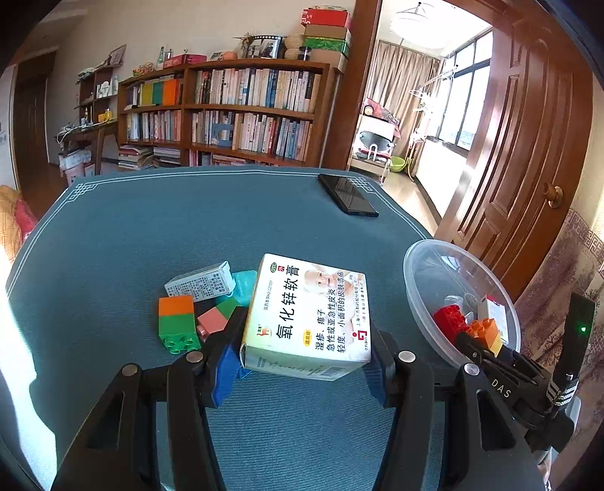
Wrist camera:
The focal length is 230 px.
What's the depth of the black phone @ (348, 196) in this frame? No need to be exact.
44 cm, roughly.
Relative to the small white box @ (200, 280), how far back does the point at (444, 329) sit? No need to be exact.
It's 3 cm farther away.
What depth would a depth sensor at the camera report for the point at (336, 326)? No need to be exact.
Looks like 9 cm.
How far is the point at (264, 220) from me, looking through this camera? No need to be exact.
Close to 34 cm.
Nearer to camera: the point at (406, 75), or the point at (491, 282)?
The point at (491, 282).
Which object has the greater depth, the point at (446, 322) or the point at (285, 315)?
The point at (446, 322) is the more distant one.
Can you estimate how far the black phone @ (348, 196) is from the point at (285, 315)? No need to be exact.
Around 39 cm, point to point.
